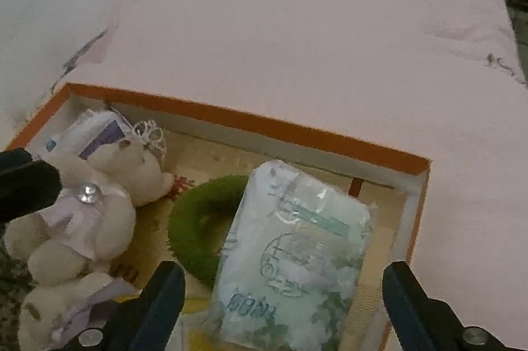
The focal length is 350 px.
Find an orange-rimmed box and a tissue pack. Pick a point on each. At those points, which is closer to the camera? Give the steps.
Orange-rimmed box: pixel (325, 139), depth ≈ 18.6 cm
Tissue pack: pixel (292, 269), depth ≈ 12.5 cm
Comparison: 12.5 < 18.6
Closer to the camera: tissue pack
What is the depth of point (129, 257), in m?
0.179
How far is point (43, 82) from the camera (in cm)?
35.7
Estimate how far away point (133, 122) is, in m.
0.248
